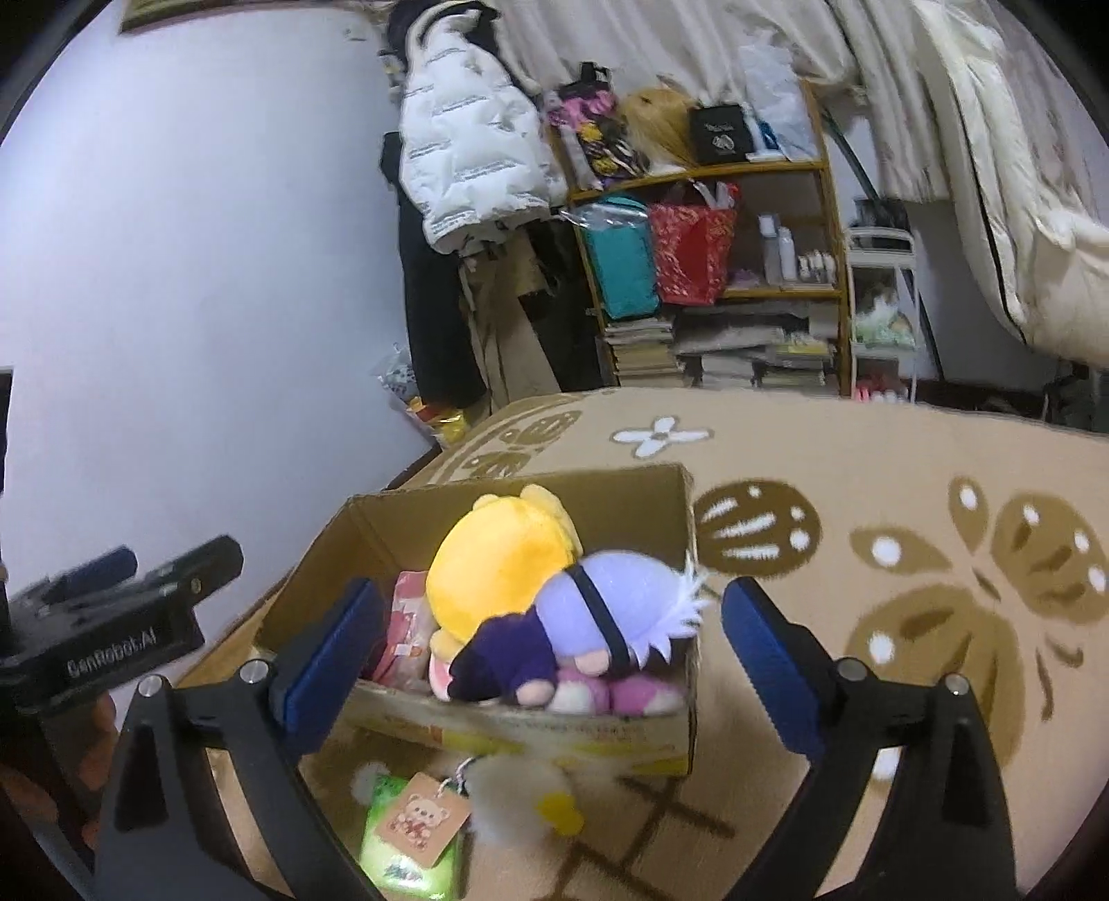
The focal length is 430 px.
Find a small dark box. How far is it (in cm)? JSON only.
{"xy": [718, 129], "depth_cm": 72.7}
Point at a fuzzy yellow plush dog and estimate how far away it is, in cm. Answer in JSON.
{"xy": [498, 555], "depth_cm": 21.4}
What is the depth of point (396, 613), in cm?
29.5
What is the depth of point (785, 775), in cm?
15.3
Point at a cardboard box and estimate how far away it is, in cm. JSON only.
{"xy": [379, 536], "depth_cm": 31.2}
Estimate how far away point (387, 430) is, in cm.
127.0
